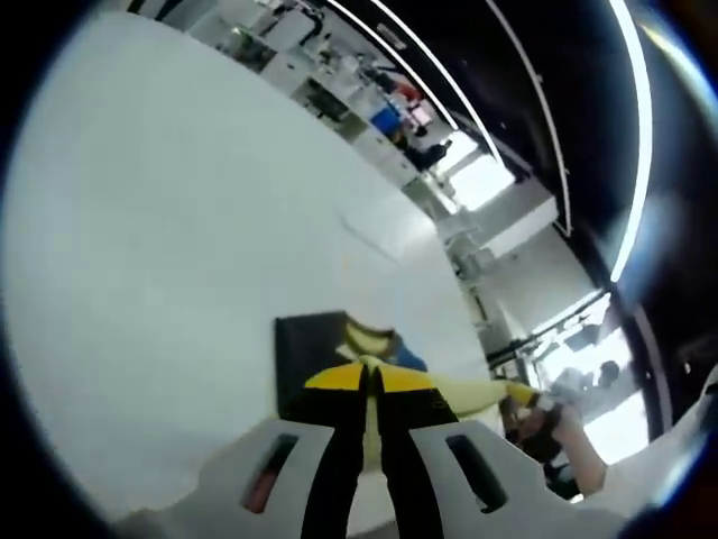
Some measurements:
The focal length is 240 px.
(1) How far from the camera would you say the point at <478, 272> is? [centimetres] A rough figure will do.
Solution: ~362 centimetres
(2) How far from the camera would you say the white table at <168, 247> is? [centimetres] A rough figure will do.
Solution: ~19 centimetres
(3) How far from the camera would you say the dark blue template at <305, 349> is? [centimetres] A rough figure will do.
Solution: ~27 centimetres
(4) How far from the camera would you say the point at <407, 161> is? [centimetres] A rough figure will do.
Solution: ~238 centimetres
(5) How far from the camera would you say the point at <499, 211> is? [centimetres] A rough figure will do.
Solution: ~412 centimetres
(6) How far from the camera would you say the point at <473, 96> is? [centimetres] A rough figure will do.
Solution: ~395 centimetres
